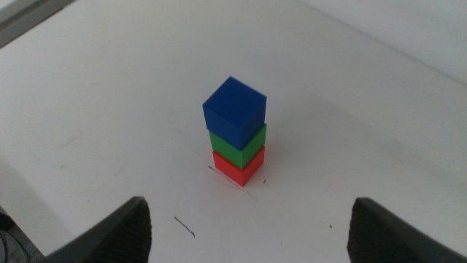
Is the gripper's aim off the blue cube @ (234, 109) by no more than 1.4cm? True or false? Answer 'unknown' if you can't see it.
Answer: False.
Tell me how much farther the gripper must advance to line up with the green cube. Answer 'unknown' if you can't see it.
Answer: 23.6cm.
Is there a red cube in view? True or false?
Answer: True.
